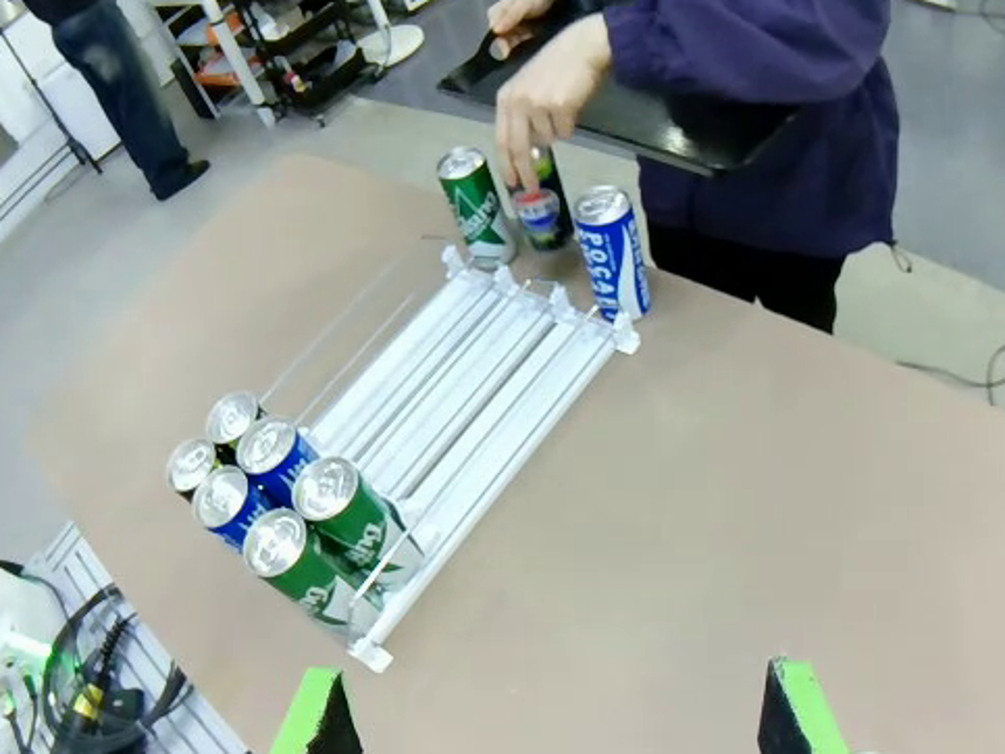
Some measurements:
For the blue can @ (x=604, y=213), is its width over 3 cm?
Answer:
Yes.
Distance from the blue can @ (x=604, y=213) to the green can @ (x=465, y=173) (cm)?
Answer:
16.8 cm.
